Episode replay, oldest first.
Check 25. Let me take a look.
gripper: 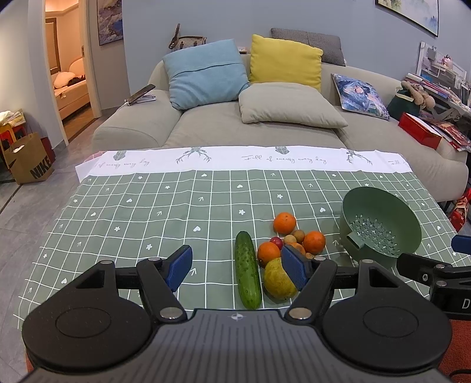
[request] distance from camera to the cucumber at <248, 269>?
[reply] Approximately 342 mm.
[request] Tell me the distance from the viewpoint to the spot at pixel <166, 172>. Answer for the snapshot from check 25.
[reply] Approximately 612 mm.
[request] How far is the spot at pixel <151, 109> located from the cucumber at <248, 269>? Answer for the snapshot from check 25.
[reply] Approximately 873 mm.
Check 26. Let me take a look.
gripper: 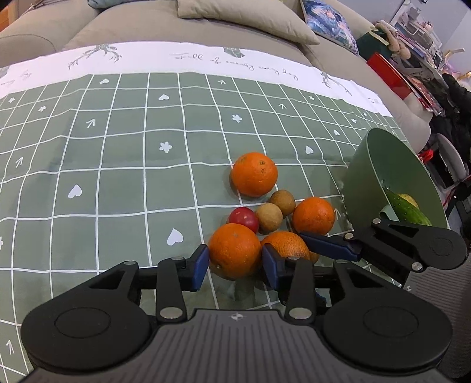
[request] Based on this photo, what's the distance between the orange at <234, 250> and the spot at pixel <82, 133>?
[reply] Approximately 218 mm.
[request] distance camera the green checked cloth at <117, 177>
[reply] Approximately 192 mm.
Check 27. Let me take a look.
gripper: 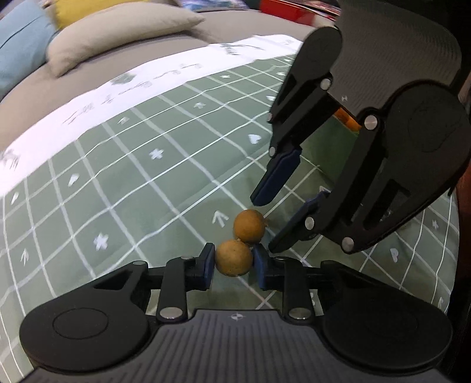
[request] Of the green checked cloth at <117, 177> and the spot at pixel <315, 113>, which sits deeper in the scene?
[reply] The green checked cloth at <117, 177>.
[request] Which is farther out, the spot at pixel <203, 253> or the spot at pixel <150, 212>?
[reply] The spot at pixel <150, 212>.
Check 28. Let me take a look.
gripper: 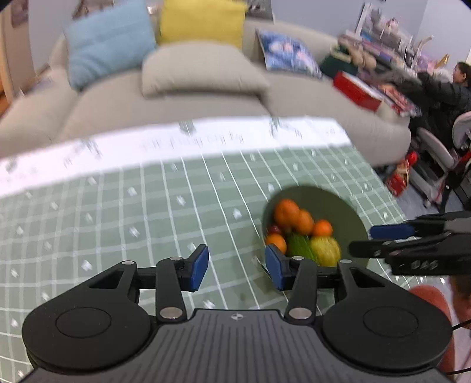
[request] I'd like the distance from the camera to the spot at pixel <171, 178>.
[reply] Approximately 440 mm.
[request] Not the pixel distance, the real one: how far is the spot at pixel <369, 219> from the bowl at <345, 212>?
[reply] Approximately 149 mm.
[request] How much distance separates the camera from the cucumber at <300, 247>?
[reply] Approximately 312 mm.
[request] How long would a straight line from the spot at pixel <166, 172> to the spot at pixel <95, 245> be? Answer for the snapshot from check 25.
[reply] Approximately 295 mm.
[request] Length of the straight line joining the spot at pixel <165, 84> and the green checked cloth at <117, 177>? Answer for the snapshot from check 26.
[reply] Approximately 173 mm.
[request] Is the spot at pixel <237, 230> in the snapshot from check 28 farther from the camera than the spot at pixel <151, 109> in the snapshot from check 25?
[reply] No.
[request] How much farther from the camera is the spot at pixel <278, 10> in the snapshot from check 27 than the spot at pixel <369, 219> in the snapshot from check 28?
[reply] 291 mm.
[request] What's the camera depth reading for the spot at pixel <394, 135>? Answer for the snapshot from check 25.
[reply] Approximately 878 mm.
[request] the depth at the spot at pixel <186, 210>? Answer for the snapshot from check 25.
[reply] Approximately 488 mm.
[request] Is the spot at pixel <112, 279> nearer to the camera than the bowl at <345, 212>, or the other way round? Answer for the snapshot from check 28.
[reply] The spot at pixel <112, 279>.
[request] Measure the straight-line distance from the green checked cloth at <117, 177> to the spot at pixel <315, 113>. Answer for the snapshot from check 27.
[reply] Approximately 191 mm.
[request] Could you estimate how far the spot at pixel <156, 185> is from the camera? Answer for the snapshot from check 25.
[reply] Approximately 565 mm.
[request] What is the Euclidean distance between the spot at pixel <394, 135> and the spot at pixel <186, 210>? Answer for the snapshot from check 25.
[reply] Approximately 1055 mm.
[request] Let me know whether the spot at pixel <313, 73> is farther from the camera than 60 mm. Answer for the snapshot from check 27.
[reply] Yes.
